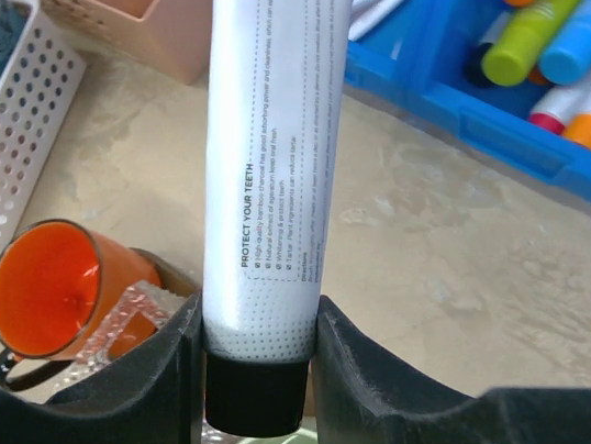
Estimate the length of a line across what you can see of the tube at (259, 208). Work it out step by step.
Real size ≈ 3.2 cm
Edges: (205, 206), (329, 212)
Apparent size = √((329 − 205)² + (212 − 206)²) = 124 px
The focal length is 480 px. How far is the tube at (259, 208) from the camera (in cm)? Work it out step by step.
Depth = focal length × real size / apparent size = 480 × 3.2 / 124 = 12.4 cm
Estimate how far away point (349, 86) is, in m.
0.40
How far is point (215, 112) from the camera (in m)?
0.12
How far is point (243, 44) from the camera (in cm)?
12.0
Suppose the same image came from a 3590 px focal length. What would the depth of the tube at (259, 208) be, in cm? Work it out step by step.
Depth = focal length × real size / apparent size = 3590 × 3.2 / 124 = 92.6 cm
